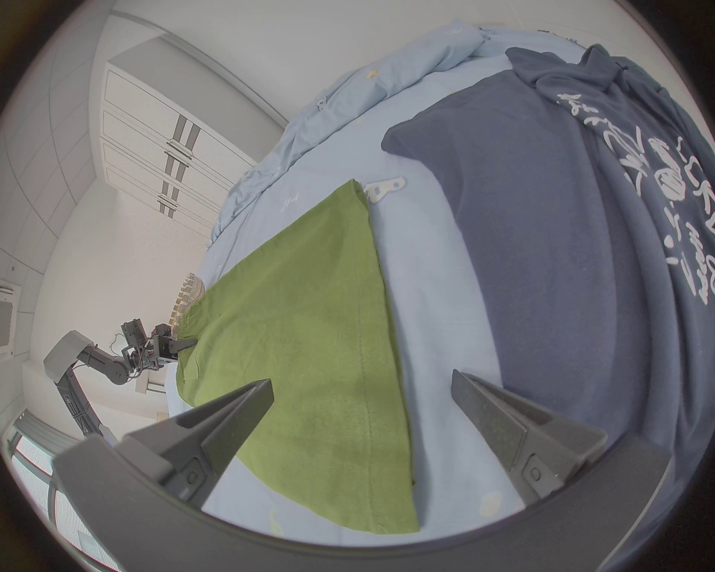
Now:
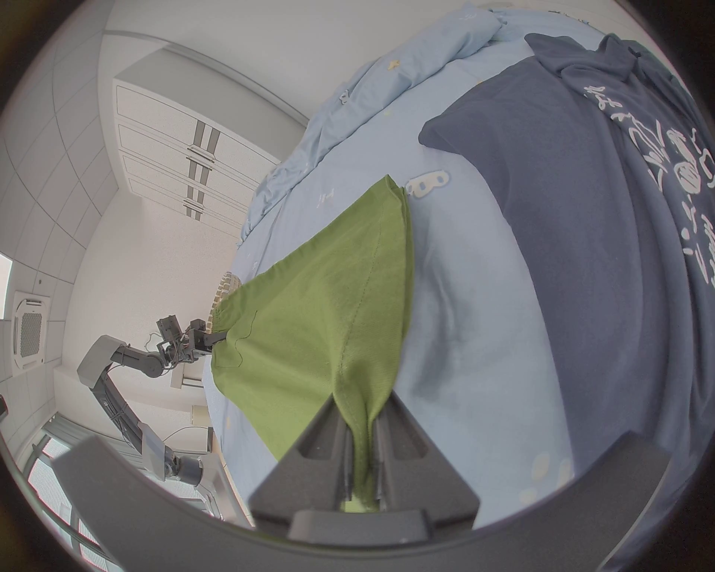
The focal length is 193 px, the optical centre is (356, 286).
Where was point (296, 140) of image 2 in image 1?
[273, 143]
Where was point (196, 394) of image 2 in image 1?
[161, 400]
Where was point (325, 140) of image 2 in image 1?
[298, 145]
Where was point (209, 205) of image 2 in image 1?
[182, 203]
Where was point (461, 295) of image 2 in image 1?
[405, 305]
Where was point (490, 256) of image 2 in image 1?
[438, 264]
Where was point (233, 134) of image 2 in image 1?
[213, 132]
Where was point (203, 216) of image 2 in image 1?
[176, 214]
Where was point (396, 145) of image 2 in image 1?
[361, 151]
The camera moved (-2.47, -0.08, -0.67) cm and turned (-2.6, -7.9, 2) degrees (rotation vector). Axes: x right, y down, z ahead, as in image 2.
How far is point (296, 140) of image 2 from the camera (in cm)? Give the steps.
Match in image 1: (273, 143)
Lens distortion: too large to triangulate
Depth by eye ≈ 120.7 cm
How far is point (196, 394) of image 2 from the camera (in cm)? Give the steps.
Match in image 1: (161, 400)
Lens distortion: too large to triangulate
Depth by eye ≈ 245.7 cm
